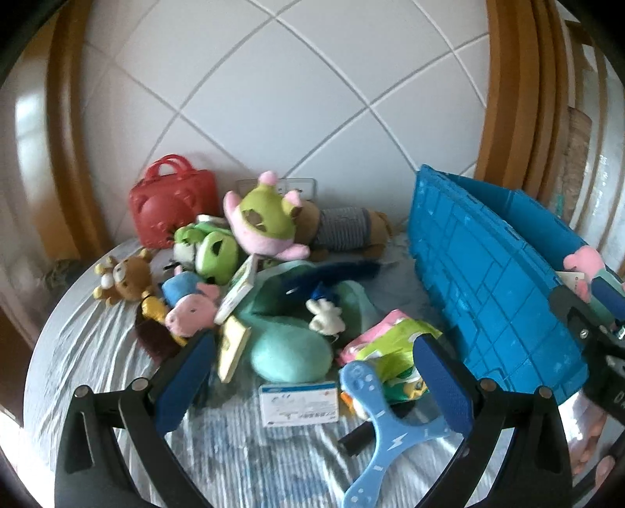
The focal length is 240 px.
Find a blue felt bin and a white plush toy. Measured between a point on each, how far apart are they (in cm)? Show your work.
Blue felt bin: at (487, 249), depth ≈ 29.7 cm
White plush toy: at (326, 321), depth ≈ 38.3 cm
Gap in the image plane ≈ 27.0 cm
Depth gap = 38.3 - 29.7 = 8.6 cm
Total distance = √(gap in the image plane² + depth gap²) = √(27.0² + 8.6²) = 28.3 cm
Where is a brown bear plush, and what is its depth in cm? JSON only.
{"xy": [127, 279], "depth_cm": 47.5}
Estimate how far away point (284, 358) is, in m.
0.353
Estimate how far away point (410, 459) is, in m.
0.272
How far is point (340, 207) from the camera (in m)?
0.819
